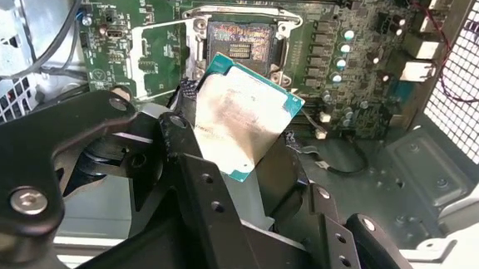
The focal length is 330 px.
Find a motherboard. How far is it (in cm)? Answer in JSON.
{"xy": [324, 22], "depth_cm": 27.8}
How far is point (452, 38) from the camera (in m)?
0.253
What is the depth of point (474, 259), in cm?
23.2
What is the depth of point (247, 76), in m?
0.136
